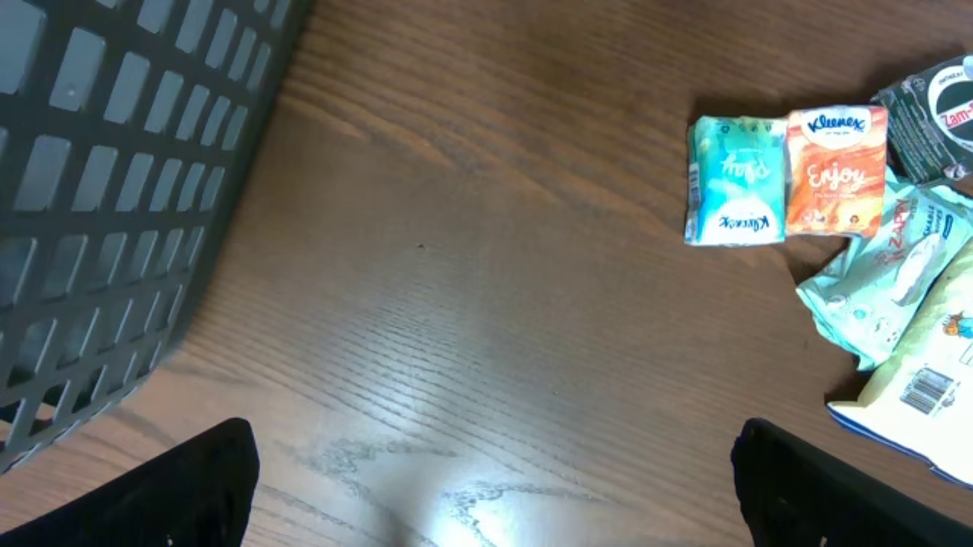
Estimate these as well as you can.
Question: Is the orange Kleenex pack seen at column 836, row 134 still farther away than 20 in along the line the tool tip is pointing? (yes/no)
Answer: no

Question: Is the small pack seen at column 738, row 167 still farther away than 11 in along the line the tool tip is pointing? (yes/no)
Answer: no

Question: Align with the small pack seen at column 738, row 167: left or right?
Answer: right

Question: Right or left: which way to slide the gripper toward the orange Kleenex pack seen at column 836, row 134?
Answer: right

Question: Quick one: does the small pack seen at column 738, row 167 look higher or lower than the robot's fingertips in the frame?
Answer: higher

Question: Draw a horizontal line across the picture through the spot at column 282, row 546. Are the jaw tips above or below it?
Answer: above

